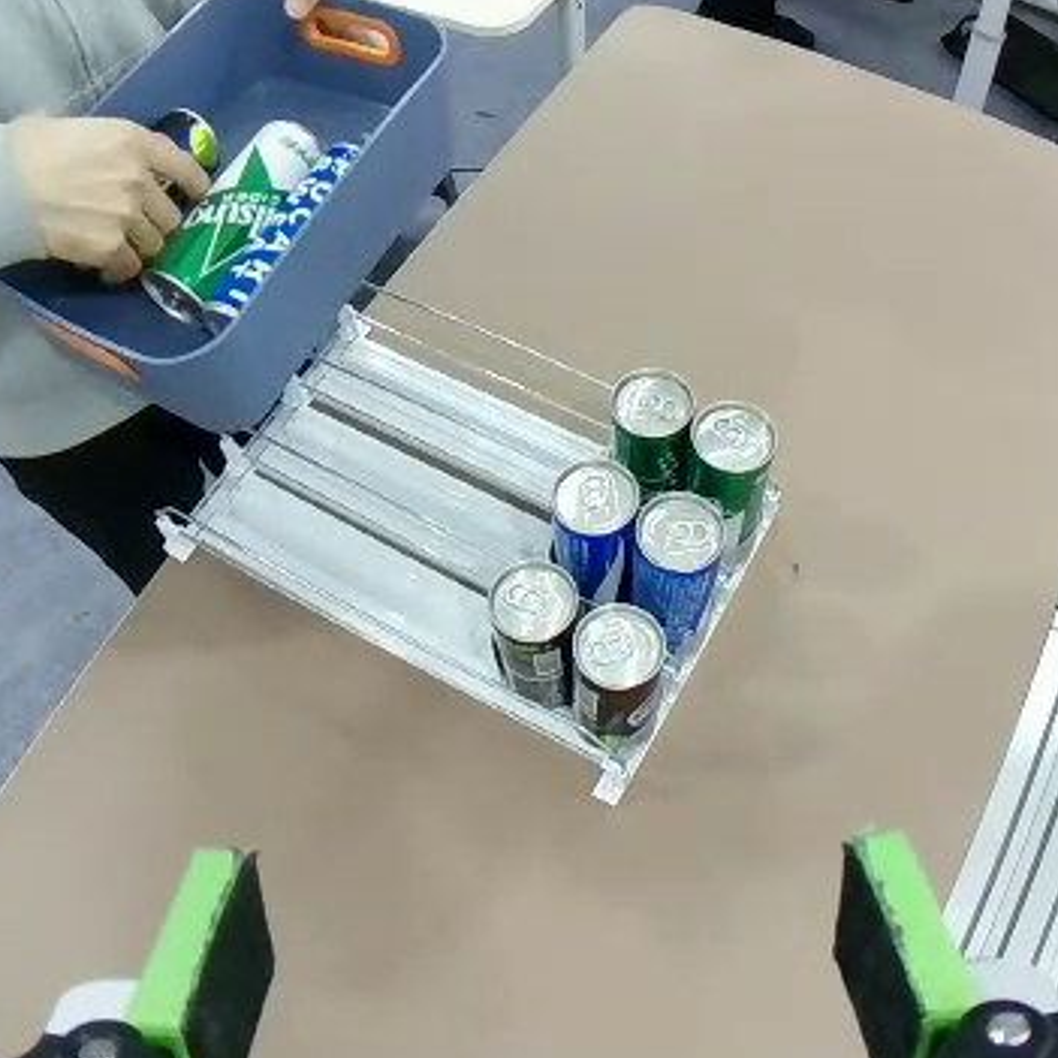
Input: Check whether the dark can located at (622, 643) measures more than 3 inches from side to side. Answer in JSON.
Output: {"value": false}
Input: Depth to the dark can located at (622, 643), please. Give it in inches. A rough figure will do. Answer in JSON.
Output: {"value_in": 24}
